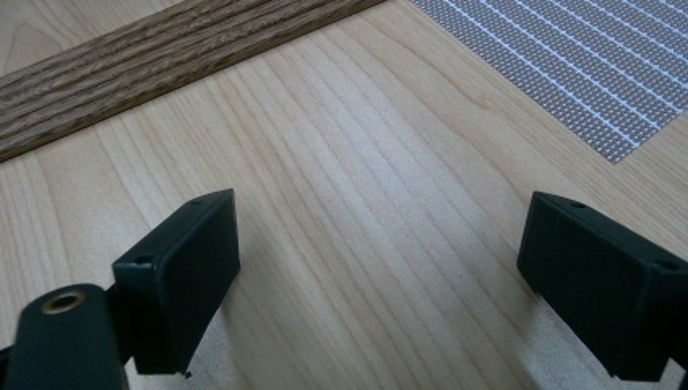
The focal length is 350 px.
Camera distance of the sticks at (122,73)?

0.131 metres

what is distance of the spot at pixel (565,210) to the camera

0.075 metres

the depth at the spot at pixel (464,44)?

0.140 metres

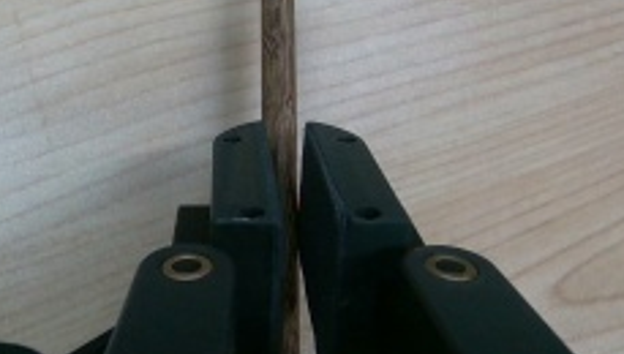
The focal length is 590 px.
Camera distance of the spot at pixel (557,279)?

0.143 metres

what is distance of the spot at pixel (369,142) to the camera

0.140 metres

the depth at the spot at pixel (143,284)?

0.068 metres

